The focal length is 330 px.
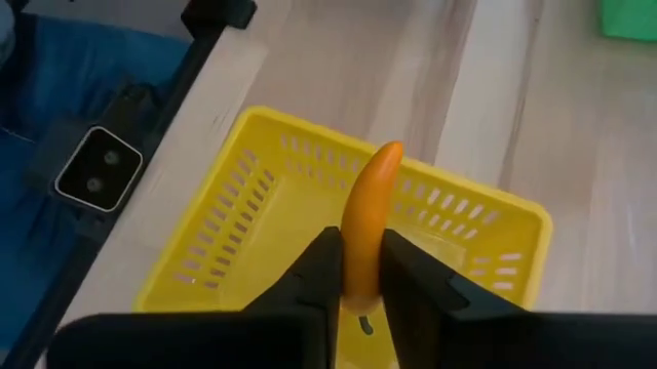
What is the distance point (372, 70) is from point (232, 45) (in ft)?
0.365

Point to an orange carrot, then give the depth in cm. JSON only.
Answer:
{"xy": [368, 215], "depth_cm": 9.4}

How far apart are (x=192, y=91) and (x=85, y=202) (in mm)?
106

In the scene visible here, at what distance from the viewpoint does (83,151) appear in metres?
0.180

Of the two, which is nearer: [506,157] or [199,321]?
[199,321]

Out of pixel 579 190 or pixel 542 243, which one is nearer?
pixel 542 243

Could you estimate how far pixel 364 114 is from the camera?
22.9 cm

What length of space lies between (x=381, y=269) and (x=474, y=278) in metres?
0.101

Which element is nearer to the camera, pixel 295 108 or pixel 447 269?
pixel 447 269

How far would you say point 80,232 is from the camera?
8.43 inches

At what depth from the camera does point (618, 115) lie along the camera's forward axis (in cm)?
21.5

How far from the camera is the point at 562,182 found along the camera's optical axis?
0.202 meters

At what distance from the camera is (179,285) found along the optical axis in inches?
6.13

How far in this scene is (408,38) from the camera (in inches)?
9.79

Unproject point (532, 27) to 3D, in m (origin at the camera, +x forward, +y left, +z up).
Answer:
(0.243, -0.150, 0.118)

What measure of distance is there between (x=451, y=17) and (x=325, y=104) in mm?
120

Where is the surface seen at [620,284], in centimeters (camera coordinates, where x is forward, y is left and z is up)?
(18.1, -16.0, -5.4)

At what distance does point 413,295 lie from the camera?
2.93 inches
